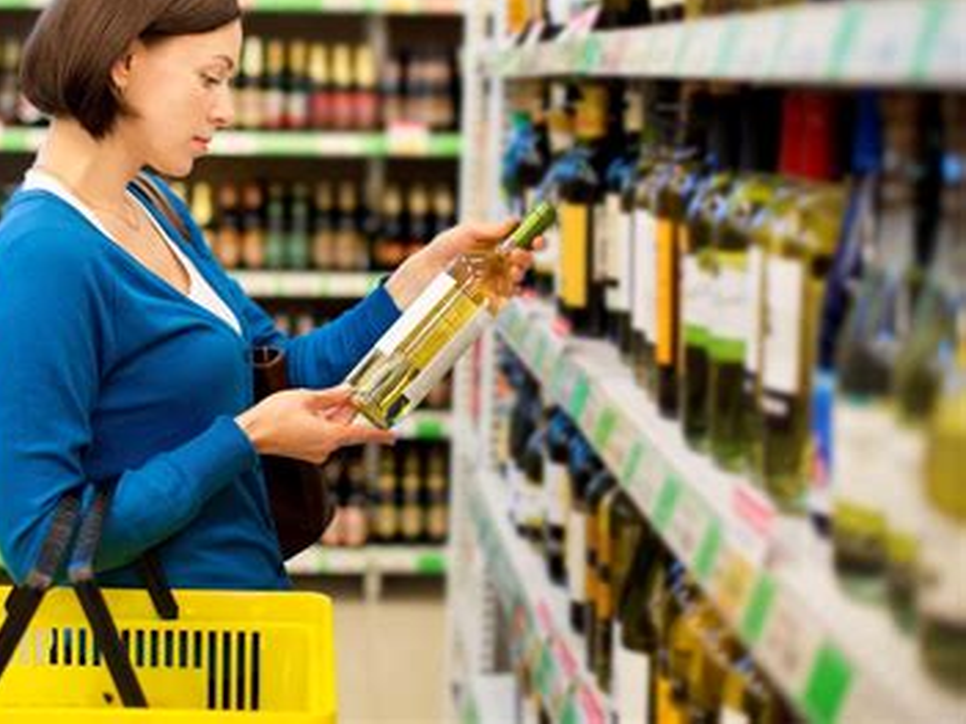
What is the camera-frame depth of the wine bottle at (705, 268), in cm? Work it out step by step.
Edges: (716, 88), (696, 446)
True span across the view ≈ 33.7 cm
Apparent span = √((716 - 696)² + (446 - 88)²) = 359 px
Focal length ≈ 2750 px
Distance from the camera = focal length × true span / apparent span = 2750 × 33.7 / 359 = 258.1 cm
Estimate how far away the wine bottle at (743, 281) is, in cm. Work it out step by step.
Edges: (753, 88), (726, 467)
True span across the view ≈ 34.4 cm
Apparent span = √((753 - 726)² + (467 - 88)²) = 380 px
Distance from the camera = focal length × true span / apparent span = 2750 × 34.4 / 380 = 248.9 cm
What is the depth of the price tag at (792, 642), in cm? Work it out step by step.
Edges: (779, 589), (795, 694)
True span across the view ≈ 8.1 cm
Apparent span = √((795 - 779)² + (694 - 589)²) = 106 px
Distance from the camera = focal length × true span / apparent span = 2750 × 8.1 / 106 = 210.1 cm
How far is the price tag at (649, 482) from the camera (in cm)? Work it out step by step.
Edges: (658, 448), (637, 505)
True span across the view ≈ 5.7 cm
Apparent span = √((658 - 637)² + (505 - 448)²) = 61 px
Distance from the camera = focal length × true span / apparent span = 2750 × 5.7 / 61 = 257.0 cm
